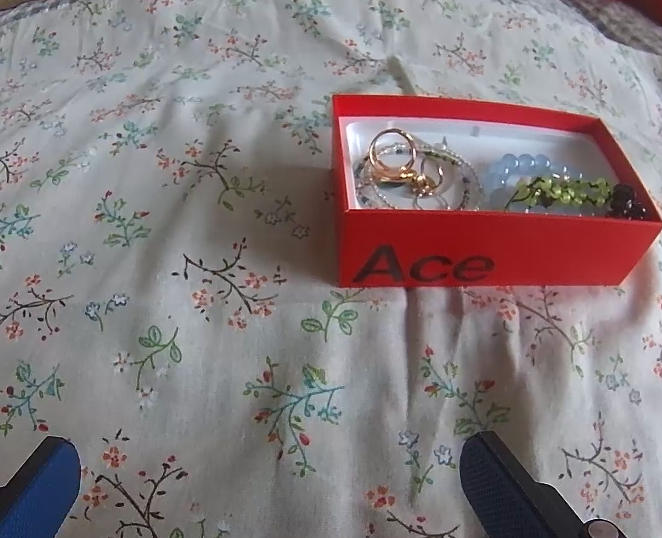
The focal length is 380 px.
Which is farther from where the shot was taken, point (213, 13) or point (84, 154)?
point (213, 13)

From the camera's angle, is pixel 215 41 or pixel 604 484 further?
pixel 215 41

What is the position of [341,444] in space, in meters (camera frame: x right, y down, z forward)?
(0.006, 0.074, 0.181)

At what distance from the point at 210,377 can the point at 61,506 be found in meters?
0.11

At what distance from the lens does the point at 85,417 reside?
17.2 cm

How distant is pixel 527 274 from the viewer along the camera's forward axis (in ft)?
0.74

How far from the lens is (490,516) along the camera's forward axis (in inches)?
3.47

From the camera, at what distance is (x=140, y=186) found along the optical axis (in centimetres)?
26.3

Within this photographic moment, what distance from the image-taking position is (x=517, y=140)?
9.88 inches

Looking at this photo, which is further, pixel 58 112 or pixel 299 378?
pixel 58 112

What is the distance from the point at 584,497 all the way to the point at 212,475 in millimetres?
166

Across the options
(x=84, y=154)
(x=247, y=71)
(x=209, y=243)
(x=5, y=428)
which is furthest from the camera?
(x=247, y=71)

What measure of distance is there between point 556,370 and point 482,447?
12.7 cm

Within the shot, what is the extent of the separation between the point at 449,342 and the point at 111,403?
0.16 m

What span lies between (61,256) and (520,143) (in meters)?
0.28

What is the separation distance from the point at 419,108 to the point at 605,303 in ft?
0.51

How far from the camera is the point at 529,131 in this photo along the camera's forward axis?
0.25 metres

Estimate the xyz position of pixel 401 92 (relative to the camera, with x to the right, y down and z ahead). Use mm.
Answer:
(60, -144, 348)

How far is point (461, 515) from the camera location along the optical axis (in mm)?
163

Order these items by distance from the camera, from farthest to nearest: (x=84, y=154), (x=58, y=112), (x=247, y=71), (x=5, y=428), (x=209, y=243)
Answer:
(x=247, y=71), (x=58, y=112), (x=84, y=154), (x=209, y=243), (x=5, y=428)

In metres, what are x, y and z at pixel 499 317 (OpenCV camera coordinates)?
(0.087, 0.023, 0.219)

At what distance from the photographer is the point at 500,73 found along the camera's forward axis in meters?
0.41

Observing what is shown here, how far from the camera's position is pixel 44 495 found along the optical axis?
75mm
